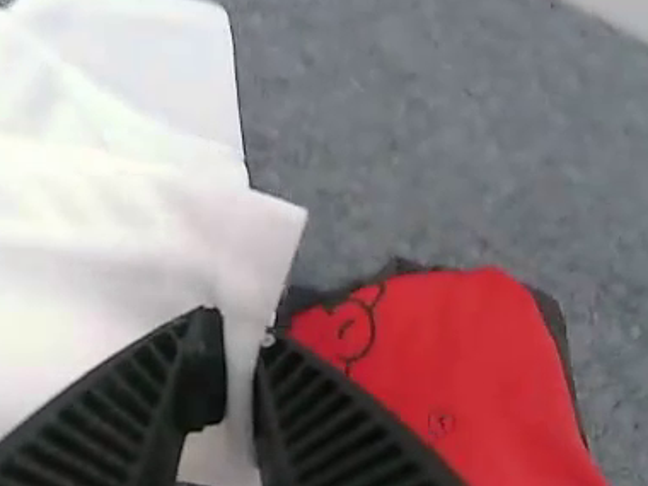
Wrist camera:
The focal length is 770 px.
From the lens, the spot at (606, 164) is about 51 centimeters away.
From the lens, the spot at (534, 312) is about 36 centimeters away.
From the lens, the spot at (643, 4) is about 61 centimeters away.
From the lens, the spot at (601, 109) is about 54 centimeters away.
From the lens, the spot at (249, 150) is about 39 centimeters away.
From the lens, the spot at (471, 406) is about 33 centimeters away.
